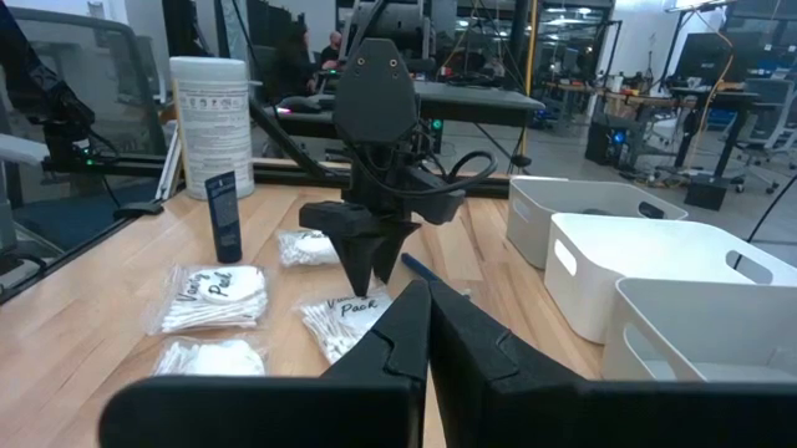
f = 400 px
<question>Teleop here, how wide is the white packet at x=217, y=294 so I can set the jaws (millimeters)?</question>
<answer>91</answer>
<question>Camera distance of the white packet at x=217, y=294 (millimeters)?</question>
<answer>361</answer>
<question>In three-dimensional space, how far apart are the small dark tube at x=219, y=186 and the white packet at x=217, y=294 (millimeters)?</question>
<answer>131</answer>
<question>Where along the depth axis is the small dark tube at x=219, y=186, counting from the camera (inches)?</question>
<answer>17.1</answer>
